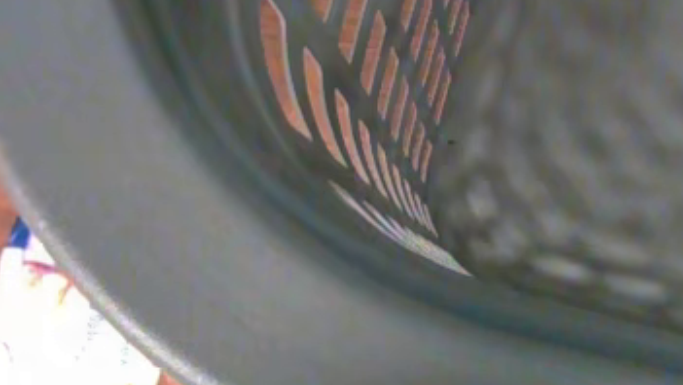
Question: Say whether the point at (483, 135) sits closer to the lens than the point at (201, 170) does.
Answer: No

Question: Determine whether the point at (49, 142) or the point at (631, 230) is closer to the camera.
Answer: The point at (49, 142)

Question: what is distance of the point at (135, 170) to the camera
(Unit: mm)
Answer: 63 millimeters

Question: how far away is the point at (30, 150) from the camera in this shot
(Unit: mm)
Answer: 66 millimeters

Question: how far away is the point at (51, 187) from the camera in this shot
(Unit: mm)
Answer: 64 millimeters

Question: How far is the point at (30, 150) to the point at (201, 170) in mm?
Answer: 17 millimeters

